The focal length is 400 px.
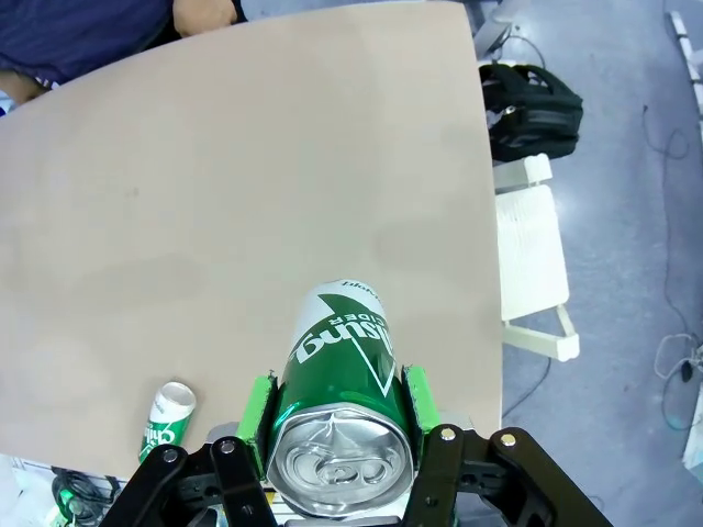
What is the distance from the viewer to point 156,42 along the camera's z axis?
448 mm

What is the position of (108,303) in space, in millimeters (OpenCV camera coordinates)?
(-320, 42, 450)

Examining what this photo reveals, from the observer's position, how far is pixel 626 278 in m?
1.340

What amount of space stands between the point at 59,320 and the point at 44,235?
12.4cm

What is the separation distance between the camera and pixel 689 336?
1.373 m

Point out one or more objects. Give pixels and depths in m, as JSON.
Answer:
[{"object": "can", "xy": [166, 417], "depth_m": 0.420}]

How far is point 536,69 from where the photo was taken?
0.921 metres

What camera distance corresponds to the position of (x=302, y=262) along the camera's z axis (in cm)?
43.6

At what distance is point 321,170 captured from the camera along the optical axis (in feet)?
1.374

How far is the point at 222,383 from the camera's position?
1.517 ft

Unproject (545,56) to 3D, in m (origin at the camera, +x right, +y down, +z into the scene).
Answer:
(0.739, -0.820, 1.215)

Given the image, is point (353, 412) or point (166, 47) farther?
point (166, 47)

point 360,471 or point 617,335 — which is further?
point 617,335

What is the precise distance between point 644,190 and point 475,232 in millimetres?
1399

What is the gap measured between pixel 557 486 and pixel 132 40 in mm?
607

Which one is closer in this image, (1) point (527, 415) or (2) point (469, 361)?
(2) point (469, 361)

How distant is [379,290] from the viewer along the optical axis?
1.439 feet

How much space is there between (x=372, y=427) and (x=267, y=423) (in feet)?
0.123
